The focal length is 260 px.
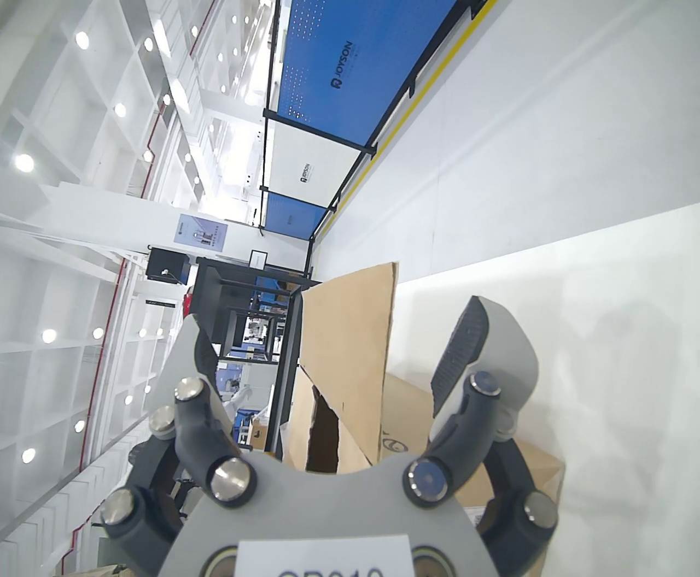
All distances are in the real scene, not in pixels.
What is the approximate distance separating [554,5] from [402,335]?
59.07 inches

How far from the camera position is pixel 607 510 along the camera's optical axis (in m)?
0.151

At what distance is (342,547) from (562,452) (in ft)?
0.784

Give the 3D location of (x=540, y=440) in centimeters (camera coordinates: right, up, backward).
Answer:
(16.4, -13.7, -21.3)

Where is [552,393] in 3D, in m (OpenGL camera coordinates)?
(0.170, -0.095, -0.209)

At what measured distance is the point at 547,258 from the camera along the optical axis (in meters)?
0.235

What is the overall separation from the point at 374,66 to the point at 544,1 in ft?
3.971

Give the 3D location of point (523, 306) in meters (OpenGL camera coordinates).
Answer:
(0.171, -0.027, -0.251)

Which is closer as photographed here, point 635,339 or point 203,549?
point 203,549

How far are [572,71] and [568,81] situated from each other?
0.033 meters

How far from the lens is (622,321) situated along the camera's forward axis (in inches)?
6.67

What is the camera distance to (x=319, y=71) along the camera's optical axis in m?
2.003

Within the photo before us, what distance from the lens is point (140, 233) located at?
11.847ft

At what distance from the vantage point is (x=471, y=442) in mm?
62

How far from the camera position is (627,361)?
0.532 ft

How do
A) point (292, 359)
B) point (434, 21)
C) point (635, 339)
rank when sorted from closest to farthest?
1. point (635, 339)
2. point (292, 359)
3. point (434, 21)

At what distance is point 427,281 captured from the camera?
0.422 metres

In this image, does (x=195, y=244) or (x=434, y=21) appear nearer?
(x=434, y=21)

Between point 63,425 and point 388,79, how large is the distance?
703.2 centimetres

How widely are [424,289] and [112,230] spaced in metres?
4.620

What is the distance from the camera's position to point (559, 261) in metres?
0.224

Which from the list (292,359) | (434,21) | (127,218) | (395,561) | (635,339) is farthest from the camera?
(127,218)

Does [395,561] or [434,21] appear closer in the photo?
[395,561]
